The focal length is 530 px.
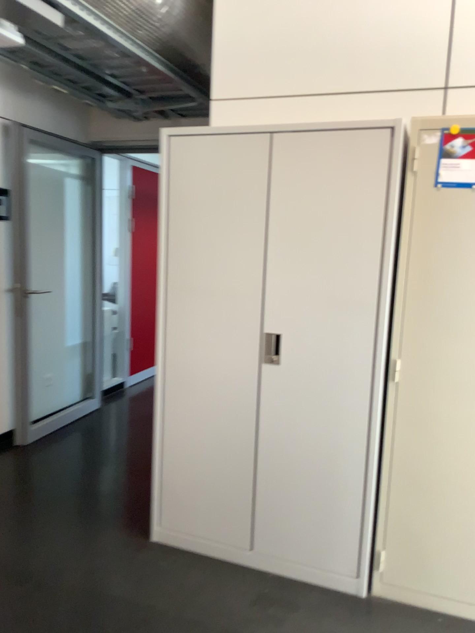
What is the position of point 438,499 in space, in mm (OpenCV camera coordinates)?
(775, 719, 2041)

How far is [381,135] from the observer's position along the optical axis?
1.94 metres

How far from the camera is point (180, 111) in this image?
3.53 m

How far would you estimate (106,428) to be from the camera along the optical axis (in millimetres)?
3957

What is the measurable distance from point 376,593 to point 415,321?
1.14 m

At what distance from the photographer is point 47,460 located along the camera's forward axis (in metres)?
3.32

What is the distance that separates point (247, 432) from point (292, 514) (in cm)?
39

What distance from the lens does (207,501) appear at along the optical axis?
237 cm

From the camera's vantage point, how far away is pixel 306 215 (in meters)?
2.07

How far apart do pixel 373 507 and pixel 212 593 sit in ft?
2.43

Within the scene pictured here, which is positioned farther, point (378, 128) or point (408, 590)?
point (408, 590)

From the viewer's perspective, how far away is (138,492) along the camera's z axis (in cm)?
293

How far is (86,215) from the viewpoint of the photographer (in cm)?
423

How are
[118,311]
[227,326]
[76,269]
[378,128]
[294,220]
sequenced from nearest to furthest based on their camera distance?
1. [378,128]
2. [294,220]
3. [227,326]
4. [76,269]
5. [118,311]

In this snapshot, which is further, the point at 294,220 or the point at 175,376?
the point at 175,376

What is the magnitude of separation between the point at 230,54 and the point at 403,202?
1.29 m

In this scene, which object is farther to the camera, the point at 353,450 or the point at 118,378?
the point at 118,378

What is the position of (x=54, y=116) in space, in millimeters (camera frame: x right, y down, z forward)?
(-1326, -1430, 3783)

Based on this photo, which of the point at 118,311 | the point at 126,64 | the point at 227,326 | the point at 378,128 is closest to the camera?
the point at 378,128

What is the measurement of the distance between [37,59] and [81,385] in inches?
99.8

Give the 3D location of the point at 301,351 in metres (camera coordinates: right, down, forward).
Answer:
(0.26, 0.15, 2.14)

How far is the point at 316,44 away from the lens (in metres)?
2.47

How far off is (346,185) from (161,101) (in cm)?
185
